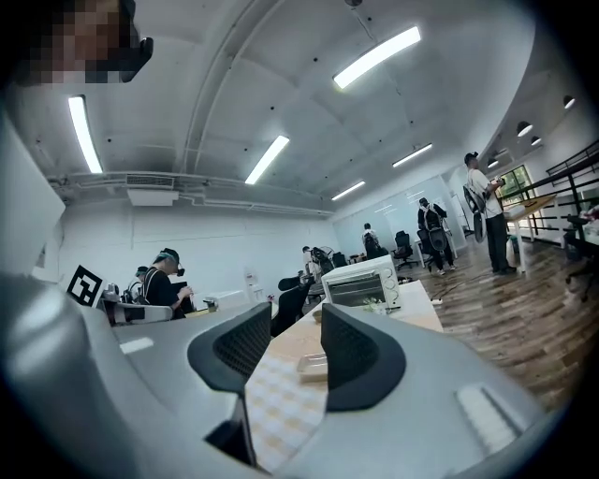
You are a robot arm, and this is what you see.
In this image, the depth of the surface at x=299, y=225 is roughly 485.6cm.
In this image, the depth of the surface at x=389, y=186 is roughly 409.7cm.
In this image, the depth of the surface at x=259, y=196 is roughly 400.7cm.
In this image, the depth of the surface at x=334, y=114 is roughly 231.2cm.
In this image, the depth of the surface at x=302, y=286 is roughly 145.8cm.
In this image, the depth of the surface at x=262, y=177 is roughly 377.4cm.
